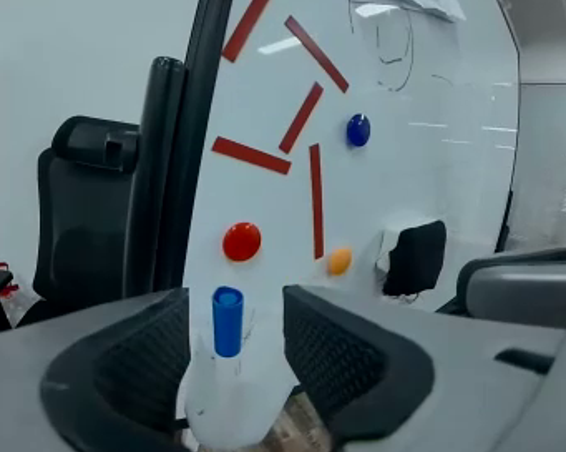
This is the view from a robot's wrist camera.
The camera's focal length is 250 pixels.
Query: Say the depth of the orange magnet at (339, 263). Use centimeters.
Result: 25.0 cm or so.
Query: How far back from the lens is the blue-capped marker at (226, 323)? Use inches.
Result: Its depth is about 5.5 in.
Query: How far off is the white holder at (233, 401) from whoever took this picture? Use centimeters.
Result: Looks like 25.1 cm.
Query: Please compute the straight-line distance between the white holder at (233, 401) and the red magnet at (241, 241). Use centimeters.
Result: Close to 19.4 cm.
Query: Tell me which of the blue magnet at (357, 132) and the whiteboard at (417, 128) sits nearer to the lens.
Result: The blue magnet is the nearer one.
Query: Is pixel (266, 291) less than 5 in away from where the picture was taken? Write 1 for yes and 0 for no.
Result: 0
